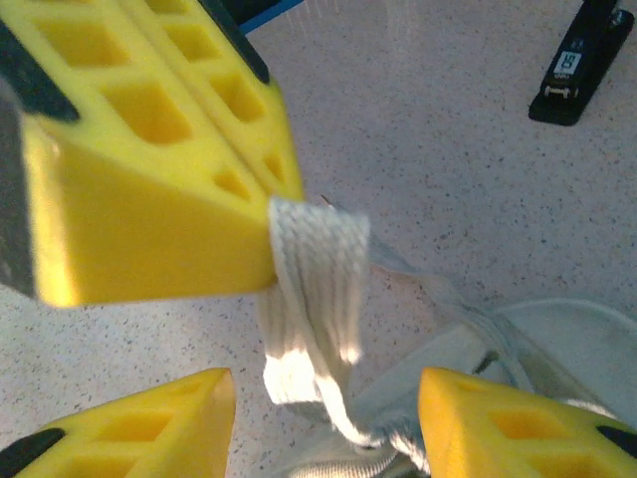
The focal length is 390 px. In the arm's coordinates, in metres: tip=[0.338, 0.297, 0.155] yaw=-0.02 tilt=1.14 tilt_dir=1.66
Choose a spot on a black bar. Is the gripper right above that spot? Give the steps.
Black bar: pixel (582, 60)
Spot straight below the gripper: (325, 387)
Gap right in the picture ≈ 0.176 m
Gap up in the picture ≈ 0.253 m
Picture right, in the arm's axes = (cos(yaw), sin(yaw)) = (cos(-0.02), sin(-0.02)) = (1.000, -0.020)
Picture up, in the arm's axes = (-sin(yaw), cos(yaw)) = (0.020, 1.000)
Move = gap right × picture right + gap up × picture up = 0.176 × (1.000, -0.020) + 0.253 × (0.020, 1.000) = (0.181, 0.249) m
Goal = tip + move = (0.338, 0.297) + (0.181, 0.249) = (0.519, 0.546) m
Length of the move = √(0.181² + 0.249²) = 0.308 m
Lined up (within 0.02 m)? 0.308 ≥ 0.02, so no
